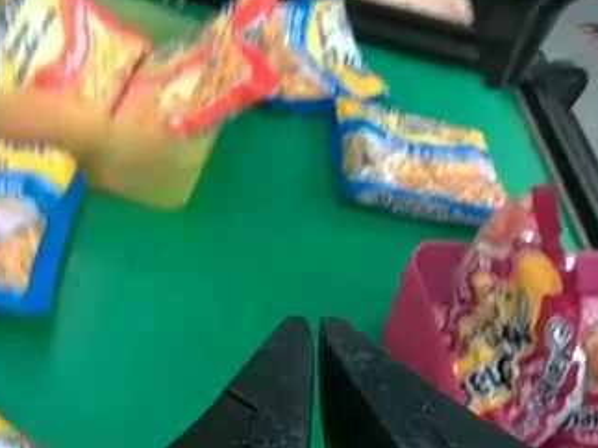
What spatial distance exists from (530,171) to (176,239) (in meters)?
0.328

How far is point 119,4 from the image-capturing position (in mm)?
431

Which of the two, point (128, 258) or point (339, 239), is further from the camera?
point (339, 239)

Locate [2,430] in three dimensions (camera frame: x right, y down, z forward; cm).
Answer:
(-12.4, 8.7, 24.2)

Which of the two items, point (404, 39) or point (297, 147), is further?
point (404, 39)

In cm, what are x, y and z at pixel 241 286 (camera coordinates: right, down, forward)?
(-3.5, 3.8, 36.4)

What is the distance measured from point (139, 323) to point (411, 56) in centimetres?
41.6

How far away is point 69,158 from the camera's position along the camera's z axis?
13.73 inches

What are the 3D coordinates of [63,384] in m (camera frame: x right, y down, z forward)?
(-0.117, 0.080, 0.290)

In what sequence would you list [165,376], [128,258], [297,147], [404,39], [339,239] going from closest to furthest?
[165,376], [128,258], [339,239], [297,147], [404,39]

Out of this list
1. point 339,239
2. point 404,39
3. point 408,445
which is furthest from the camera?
point 404,39

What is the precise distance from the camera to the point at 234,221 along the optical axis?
399 millimetres

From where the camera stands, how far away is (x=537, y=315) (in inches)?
10.50

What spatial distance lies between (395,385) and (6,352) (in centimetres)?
27.1

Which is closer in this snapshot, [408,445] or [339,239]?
[408,445]

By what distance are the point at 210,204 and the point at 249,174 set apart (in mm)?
45

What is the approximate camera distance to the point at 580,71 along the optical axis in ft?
2.057

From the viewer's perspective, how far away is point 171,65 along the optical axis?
0.375 metres

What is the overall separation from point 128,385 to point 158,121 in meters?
0.152

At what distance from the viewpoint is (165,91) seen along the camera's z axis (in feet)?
1.191

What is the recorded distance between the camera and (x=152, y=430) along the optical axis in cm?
28.8

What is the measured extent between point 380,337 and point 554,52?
105.84 inches

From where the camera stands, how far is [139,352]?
0.314 meters
